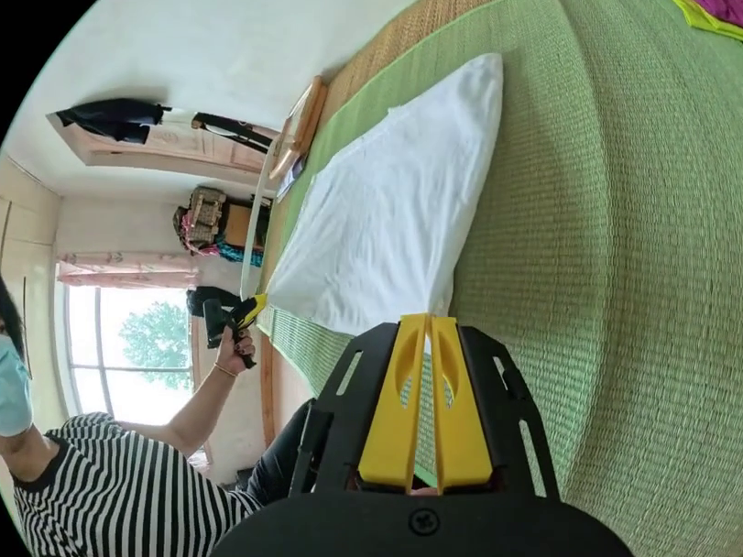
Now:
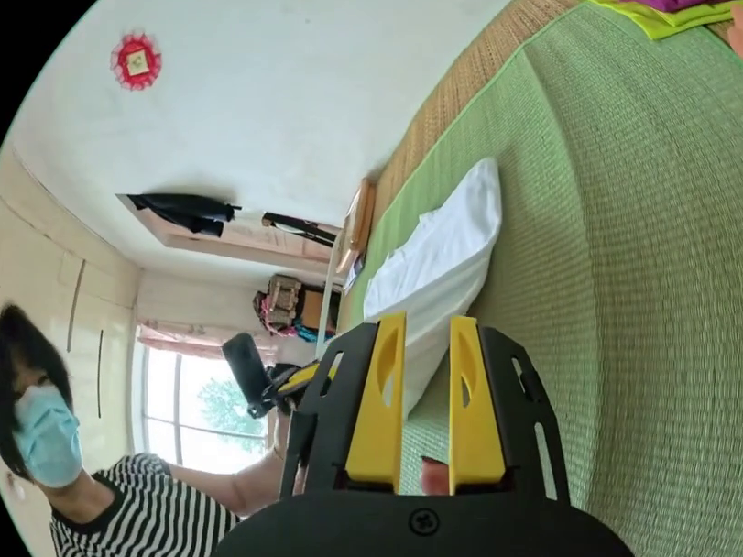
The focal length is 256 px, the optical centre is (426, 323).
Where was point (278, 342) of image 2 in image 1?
[199, 262]
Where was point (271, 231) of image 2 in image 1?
[200, 135]
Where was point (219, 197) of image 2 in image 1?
[149, 98]
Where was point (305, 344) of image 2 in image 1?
[228, 263]
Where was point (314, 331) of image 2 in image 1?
[239, 249]
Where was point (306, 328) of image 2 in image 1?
[229, 245]
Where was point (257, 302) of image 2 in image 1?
[178, 219]
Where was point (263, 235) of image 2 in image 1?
[190, 141]
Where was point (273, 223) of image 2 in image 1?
[203, 125]
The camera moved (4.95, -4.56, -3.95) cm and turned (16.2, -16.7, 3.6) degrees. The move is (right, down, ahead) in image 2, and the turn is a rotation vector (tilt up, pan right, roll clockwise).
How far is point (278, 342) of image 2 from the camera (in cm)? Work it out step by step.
Same point in image 1: (199, 262)
Lens distortion: too large to triangulate
Depth by eye ≈ 293.5 cm
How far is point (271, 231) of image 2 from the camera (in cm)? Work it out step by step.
Same point in image 1: (200, 135)
Lens distortion: too large to triangulate
Depth by eye ≈ 166.8 cm
